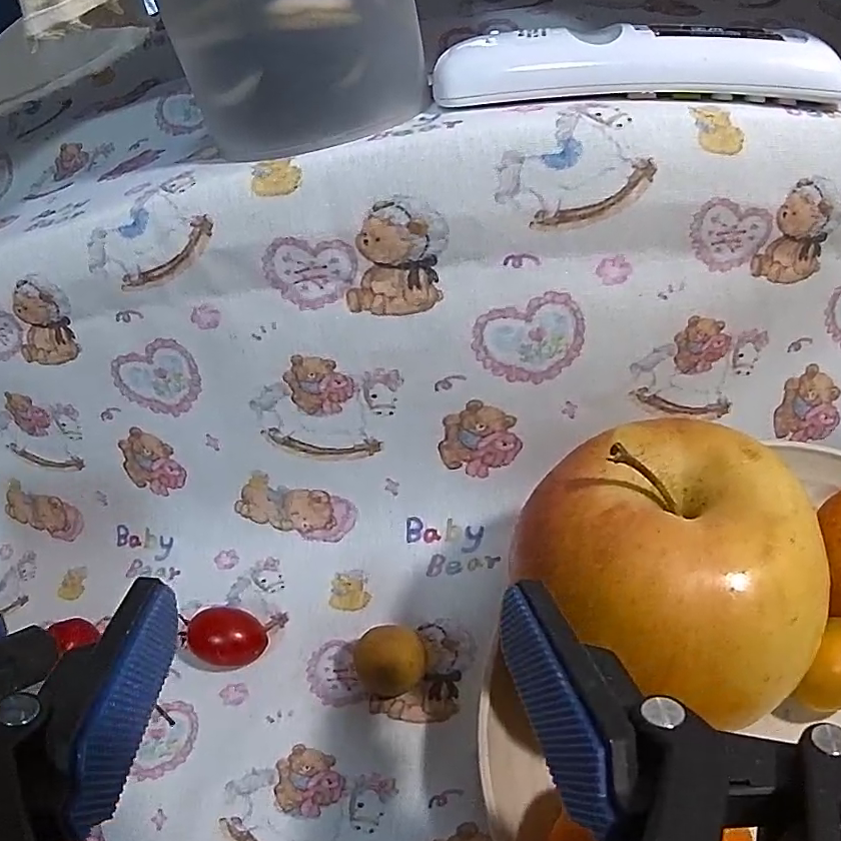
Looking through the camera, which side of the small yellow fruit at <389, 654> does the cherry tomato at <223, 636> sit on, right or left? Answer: Left
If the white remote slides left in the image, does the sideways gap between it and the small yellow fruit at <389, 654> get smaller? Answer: Yes
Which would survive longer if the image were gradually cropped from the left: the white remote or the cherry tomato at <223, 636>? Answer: The white remote
